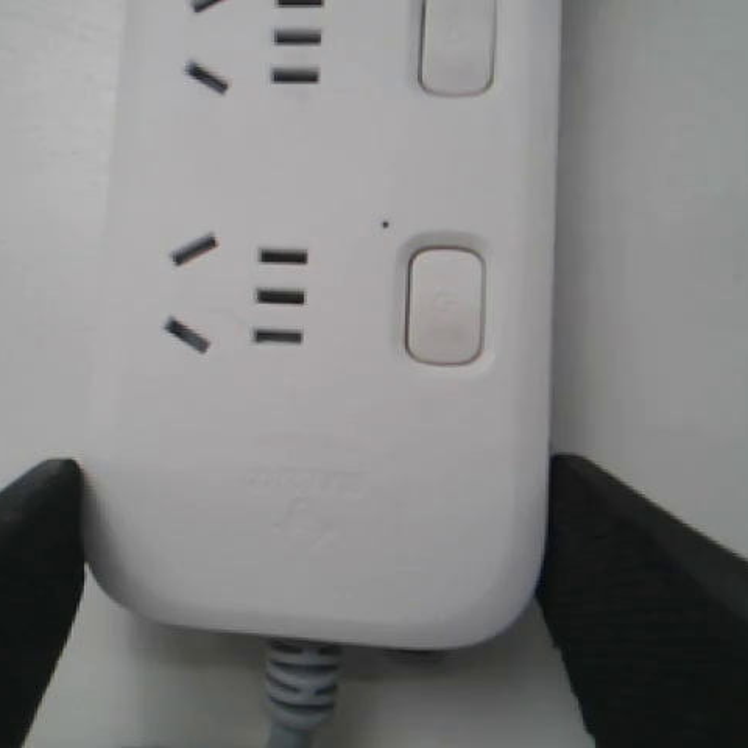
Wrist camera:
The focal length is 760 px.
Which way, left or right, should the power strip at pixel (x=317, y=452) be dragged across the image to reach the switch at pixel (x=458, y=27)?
right
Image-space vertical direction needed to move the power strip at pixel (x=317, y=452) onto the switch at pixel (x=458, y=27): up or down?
up
